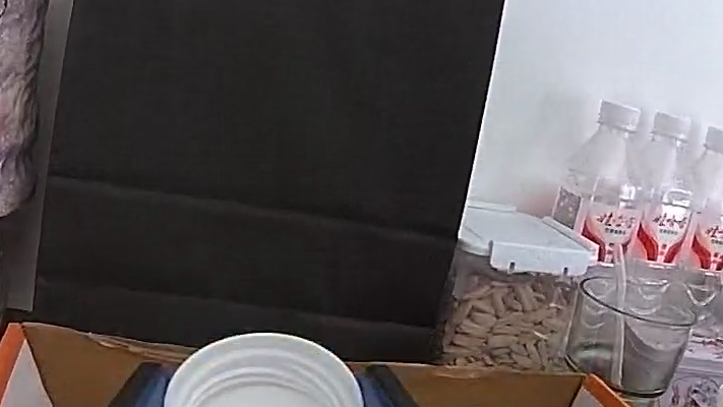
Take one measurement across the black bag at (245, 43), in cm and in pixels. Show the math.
True size ≈ 24.8 cm
Endpoints: (73, 13), (487, 86)
Size in pixels = √((487 - 73)² + (86 - 13)²) = 420 px
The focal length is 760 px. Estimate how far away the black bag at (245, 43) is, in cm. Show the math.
Depth = focal length × true size / size in pixels = 760 × 24.8 / 420 = 44.9 cm
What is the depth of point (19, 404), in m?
0.324
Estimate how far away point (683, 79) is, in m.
0.588
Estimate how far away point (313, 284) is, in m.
0.468
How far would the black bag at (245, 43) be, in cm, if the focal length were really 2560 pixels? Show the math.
Depth = focal length × true size / size in pixels = 2560 × 24.8 / 420 = 151.2 cm
